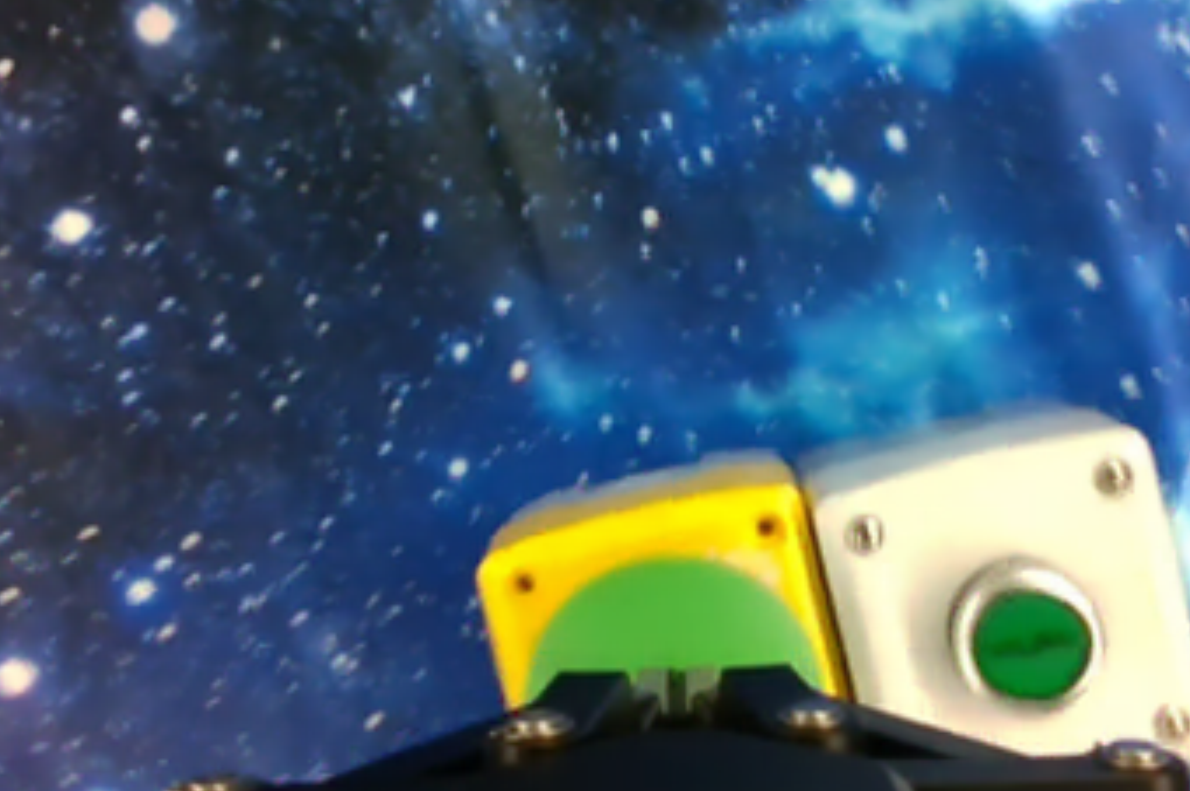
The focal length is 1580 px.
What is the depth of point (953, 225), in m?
0.39
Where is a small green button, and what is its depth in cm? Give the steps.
Position in the image: (1034, 635)
Edges: (974, 645), (1093, 645)
Apparent span = 1093 − 974 = 119 px
Real span ≈ 2.3 cm
Depth = focal length × real span / apparent span = 1580 × 2.3 / 119 = 30.5 cm
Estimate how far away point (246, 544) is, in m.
0.39
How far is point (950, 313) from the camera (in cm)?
39.2
